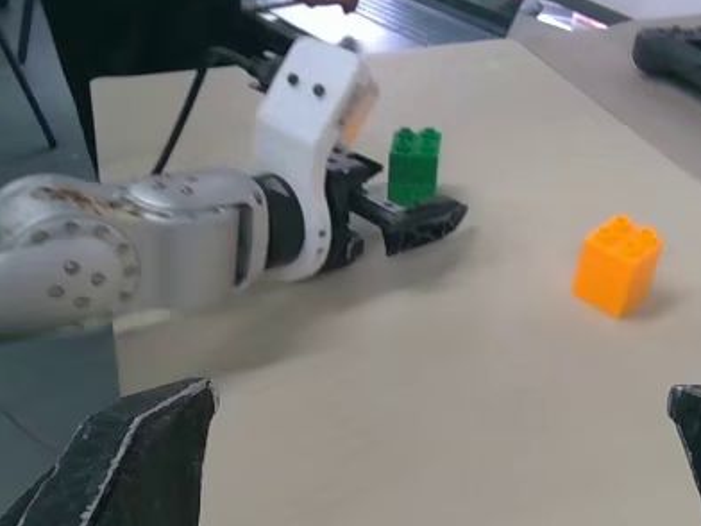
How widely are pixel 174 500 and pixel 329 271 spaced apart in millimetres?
321

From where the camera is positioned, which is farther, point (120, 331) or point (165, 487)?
point (120, 331)

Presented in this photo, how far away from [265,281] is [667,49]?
436 millimetres

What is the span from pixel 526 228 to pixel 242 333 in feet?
0.62

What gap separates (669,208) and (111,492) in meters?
0.46

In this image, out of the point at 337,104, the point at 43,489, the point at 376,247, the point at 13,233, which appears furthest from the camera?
the point at 376,247

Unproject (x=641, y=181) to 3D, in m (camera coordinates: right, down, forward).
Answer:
(0.202, -0.056, 0.487)

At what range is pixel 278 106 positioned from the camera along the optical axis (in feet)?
1.17

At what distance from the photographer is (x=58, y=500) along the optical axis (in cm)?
6.5

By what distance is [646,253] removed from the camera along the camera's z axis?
0.35 metres

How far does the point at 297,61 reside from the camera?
1.167 feet

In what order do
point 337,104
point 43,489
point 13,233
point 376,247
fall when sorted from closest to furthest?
point 43,489 < point 13,233 < point 337,104 < point 376,247

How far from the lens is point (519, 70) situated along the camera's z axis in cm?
64.9

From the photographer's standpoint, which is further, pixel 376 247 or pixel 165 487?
pixel 376 247

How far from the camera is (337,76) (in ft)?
1.13

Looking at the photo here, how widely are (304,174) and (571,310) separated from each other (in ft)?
0.51

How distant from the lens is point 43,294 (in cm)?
28.2

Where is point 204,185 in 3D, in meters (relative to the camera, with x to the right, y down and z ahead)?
(-0.064, -0.034, 0.325)

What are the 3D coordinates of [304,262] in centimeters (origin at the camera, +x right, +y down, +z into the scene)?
(-2.2, 0.0, 36.1)

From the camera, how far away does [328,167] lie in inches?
14.27

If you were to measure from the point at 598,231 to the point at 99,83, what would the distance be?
424 mm

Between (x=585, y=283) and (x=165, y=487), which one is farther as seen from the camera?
(x=585, y=283)

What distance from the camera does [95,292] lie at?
0.29 meters
